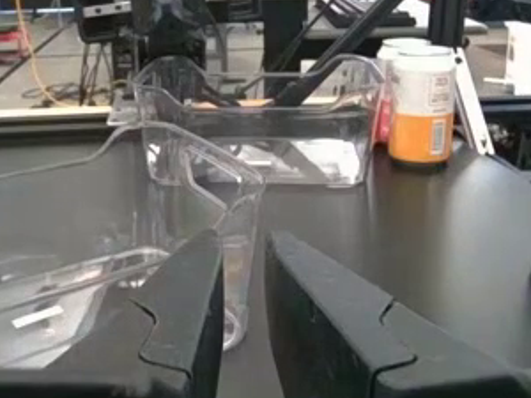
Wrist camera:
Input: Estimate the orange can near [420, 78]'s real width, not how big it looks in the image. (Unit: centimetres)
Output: From the image, the width of the orange can near [420, 78] is estimated at 6.4cm.
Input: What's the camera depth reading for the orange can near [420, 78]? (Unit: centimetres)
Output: The orange can near [420, 78] is at a depth of 59.6cm.
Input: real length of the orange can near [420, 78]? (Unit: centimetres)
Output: Based on the photo, the length of the orange can near [420, 78] is estimated at 12.5cm.
